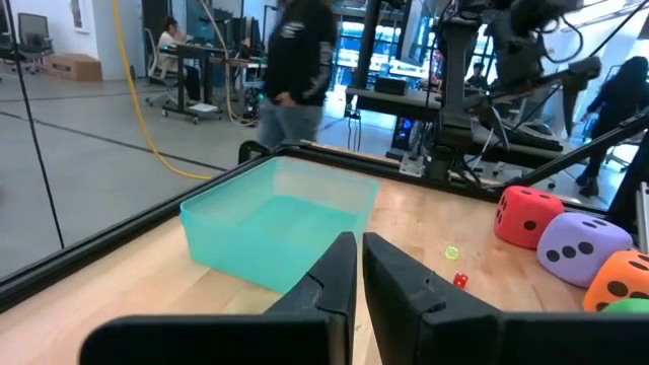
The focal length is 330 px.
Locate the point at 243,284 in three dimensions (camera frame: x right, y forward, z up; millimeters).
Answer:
(-90, 355, -106)

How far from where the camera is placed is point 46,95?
462.9 centimetres

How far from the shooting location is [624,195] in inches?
25.02

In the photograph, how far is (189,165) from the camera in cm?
303.0

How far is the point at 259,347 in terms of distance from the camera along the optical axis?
0.036 metres

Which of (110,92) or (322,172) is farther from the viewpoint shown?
(110,92)

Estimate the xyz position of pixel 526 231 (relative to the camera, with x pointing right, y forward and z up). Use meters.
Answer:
(0.313, 0.511, -0.071)

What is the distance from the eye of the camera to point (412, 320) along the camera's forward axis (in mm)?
62

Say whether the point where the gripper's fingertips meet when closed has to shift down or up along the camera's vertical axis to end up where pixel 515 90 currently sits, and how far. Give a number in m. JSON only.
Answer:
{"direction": "up", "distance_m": 0.163}

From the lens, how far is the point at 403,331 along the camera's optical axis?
2.69 inches

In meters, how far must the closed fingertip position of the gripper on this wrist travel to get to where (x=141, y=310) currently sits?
0.281

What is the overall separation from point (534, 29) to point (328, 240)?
0.419 m

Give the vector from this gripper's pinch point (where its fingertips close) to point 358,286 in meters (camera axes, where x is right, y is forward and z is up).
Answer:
(0.025, 0.263, -0.094)

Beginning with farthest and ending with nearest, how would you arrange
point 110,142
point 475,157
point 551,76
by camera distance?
point 110,142, point 475,157, point 551,76

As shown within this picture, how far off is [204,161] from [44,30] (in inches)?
178.78

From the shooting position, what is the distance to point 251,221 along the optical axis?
0.484 meters

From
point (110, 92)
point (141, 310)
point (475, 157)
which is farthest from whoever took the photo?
point (110, 92)

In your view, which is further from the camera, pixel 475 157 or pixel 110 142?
pixel 110 142

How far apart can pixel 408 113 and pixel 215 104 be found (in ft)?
14.715

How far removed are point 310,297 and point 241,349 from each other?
0.096 feet

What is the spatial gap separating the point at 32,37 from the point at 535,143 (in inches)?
279.26

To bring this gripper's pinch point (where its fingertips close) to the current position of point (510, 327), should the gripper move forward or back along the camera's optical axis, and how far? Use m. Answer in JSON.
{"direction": "back", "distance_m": 0.074}

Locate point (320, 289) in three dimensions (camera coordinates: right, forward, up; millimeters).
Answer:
(-1, 68, -21)

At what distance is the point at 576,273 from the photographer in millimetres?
431

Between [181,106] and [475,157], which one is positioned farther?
[181,106]

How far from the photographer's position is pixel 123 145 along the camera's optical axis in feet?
10.772

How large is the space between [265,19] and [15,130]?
3.506 meters
